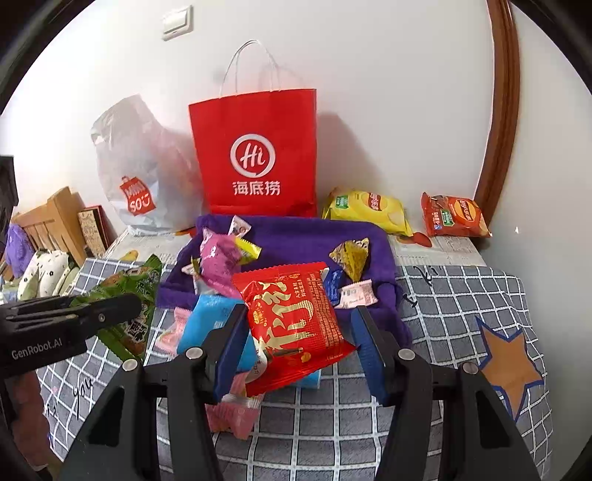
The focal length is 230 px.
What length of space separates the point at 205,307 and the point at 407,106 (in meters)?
0.544

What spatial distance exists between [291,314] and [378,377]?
1.87 inches

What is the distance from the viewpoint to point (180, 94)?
0.391 meters

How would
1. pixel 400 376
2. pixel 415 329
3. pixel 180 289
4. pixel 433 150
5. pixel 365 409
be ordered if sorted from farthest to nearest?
pixel 433 150 > pixel 180 289 > pixel 415 329 > pixel 365 409 > pixel 400 376

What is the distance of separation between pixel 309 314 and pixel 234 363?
40 millimetres

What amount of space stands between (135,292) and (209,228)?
304 mm

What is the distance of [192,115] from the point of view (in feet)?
1.060

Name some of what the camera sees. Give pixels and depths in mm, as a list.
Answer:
- red snack packet (296, 326): 97 mm

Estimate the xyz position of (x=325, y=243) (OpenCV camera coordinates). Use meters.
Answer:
(0.045, -0.016, 0.419)

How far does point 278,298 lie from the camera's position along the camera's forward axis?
0.106m

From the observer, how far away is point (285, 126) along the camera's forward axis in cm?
33.7

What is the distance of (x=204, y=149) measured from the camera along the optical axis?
37.1 cm

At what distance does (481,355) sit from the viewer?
0.737 feet

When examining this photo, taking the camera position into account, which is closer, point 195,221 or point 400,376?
point 400,376

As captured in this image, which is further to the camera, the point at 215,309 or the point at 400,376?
the point at 215,309

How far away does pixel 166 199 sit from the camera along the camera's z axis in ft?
1.328

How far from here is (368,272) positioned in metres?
0.335

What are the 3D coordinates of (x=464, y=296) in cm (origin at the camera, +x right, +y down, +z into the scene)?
(27.9, 7.6, 31.1)
